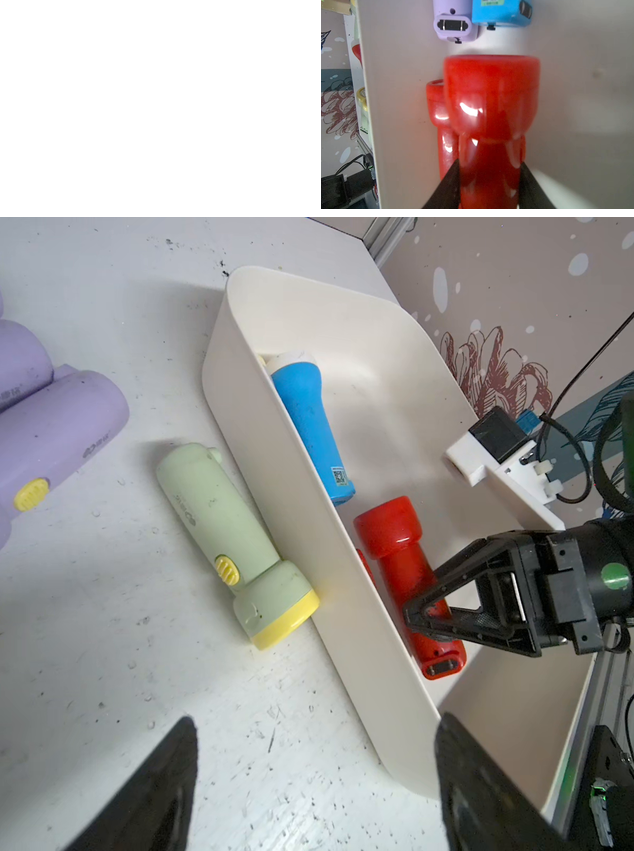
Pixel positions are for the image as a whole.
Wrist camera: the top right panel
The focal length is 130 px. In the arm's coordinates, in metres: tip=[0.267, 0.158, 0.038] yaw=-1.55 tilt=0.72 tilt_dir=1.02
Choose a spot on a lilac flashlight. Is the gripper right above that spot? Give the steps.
Lilac flashlight: at (452, 5)
Spot straight below the gripper: (489, 165)
Offset right in the image ~ -0.028 m
Offset up in the image ~ 0.108 m
Image right, in the arm's axes = (cos(yaw), sin(yaw)) = (cos(-1.55), sin(-1.55)) = (0.021, -1.000)
Image up, in the arm's axes = (-sin(yaw), cos(yaw)) = (1.000, 0.021)
Move = offset right * image right + offset up * image up = -0.028 * (0.021, -1.000) + 0.108 * (1.000, 0.021) = (0.107, 0.030) m
New position = tip + move = (0.267, 0.158) + (0.107, 0.030) = (0.374, 0.188) m
Length of the move = sqrt(0.107**2 + 0.030**2) = 0.111 m
Lined up (within 0.02 m)? 0.111 >= 0.02, so no
